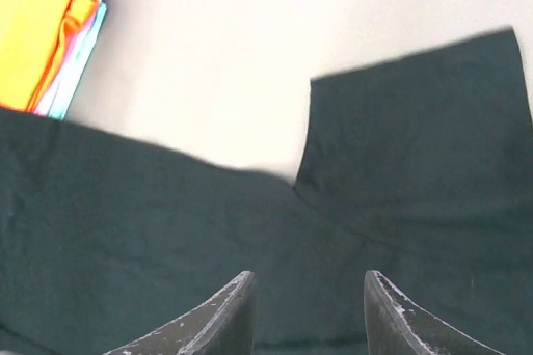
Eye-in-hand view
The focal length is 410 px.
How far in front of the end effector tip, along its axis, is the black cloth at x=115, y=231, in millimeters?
192 millimeters forward.

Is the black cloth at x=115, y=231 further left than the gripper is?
yes

